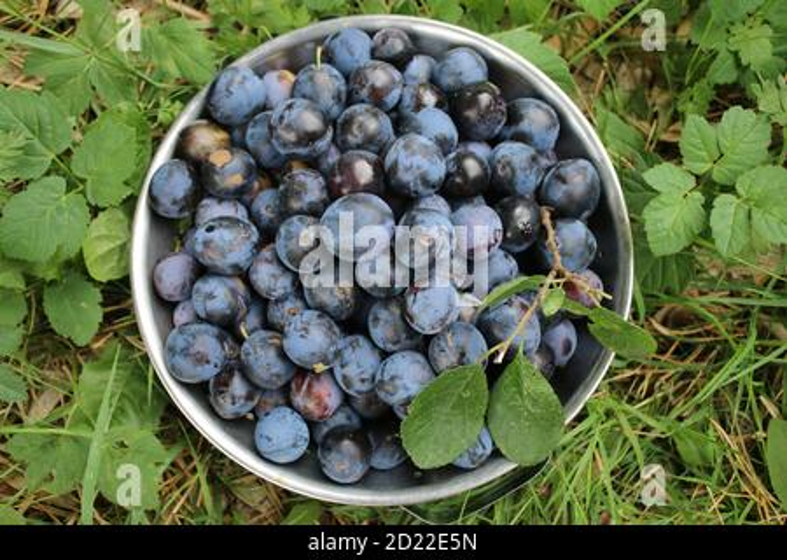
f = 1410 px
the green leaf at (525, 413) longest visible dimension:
46 mm.
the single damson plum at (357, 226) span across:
26 mm.
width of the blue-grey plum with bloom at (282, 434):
24 mm.
